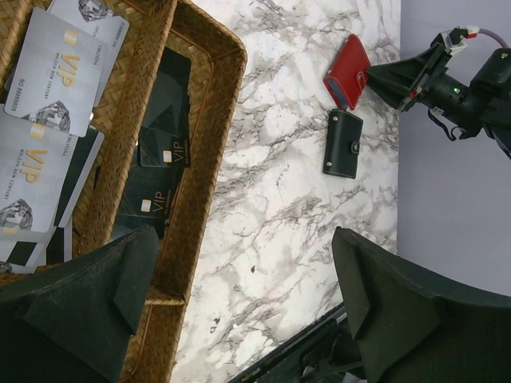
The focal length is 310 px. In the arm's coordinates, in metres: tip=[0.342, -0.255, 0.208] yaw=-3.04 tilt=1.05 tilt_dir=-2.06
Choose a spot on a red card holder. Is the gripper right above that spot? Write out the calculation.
Red card holder: pixel (345, 80)
Spot straight below the gripper: (107, 205)
Gap right in the image ≈ 0.351 m
Gap up in the image ≈ 0.174 m
Image right, in the arm's axes = (cos(yaw), sin(yaw)) = (cos(-3.04), sin(-3.04)) = (-0.995, -0.101)
Image up, in the arm's axes = (-sin(yaw), cos(yaw)) = (0.101, -0.995)
Move = gap right · image right + gap up · image up = 0.351 · (-0.995, -0.101) + 0.174 · (0.101, -0.995) = (-0.332, -0.209) m
Target = tip + move = (0.342, -0.255) + (-0.332, -0.209) = (0.010, -0.464) m
Distance to move = √((-0.332)² + (-0.209)²) = 0.392 m
Lined up (within 0.02 m)? 0.392 ≥ 0.02, so no
